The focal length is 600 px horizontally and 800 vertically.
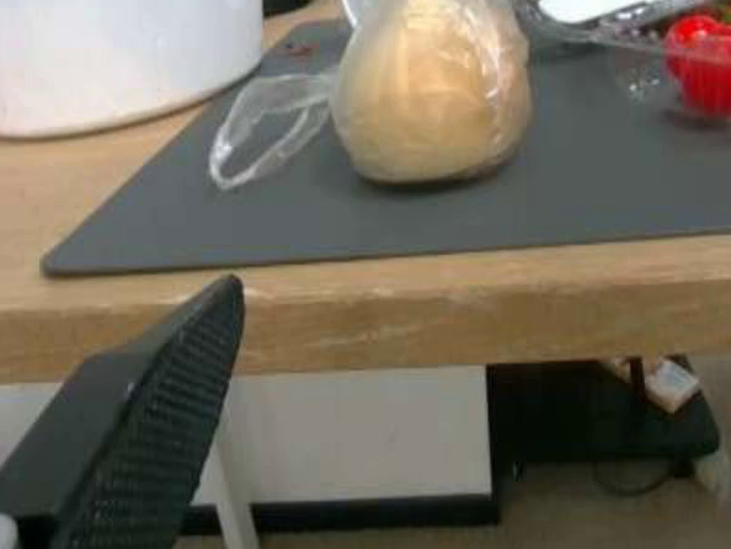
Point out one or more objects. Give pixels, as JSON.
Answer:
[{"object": "thin clear bag", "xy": [432, 80]}]

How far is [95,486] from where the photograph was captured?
0.077 m

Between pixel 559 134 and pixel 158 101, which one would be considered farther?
pixel 158 101

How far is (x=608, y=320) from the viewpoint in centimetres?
17.9

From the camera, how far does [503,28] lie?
222mm

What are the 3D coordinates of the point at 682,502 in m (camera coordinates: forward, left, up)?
(1.077, -0.593, -0.323)

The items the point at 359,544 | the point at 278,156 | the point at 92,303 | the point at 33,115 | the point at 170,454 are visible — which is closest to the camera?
the point at 170,454

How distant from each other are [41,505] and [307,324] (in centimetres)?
12.8

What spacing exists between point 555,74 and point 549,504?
36.06 inches

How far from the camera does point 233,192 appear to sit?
0.879ft

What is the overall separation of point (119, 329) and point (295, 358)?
61 mm

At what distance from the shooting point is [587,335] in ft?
0.595

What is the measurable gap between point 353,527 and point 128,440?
3.685 ft

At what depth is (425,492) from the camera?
1114 millimetres

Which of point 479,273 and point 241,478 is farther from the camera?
point 241,478

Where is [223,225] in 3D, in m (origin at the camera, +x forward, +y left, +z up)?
(0.242, 0.055, 0.015)

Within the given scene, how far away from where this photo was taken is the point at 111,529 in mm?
81

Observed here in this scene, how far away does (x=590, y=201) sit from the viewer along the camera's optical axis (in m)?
0.213
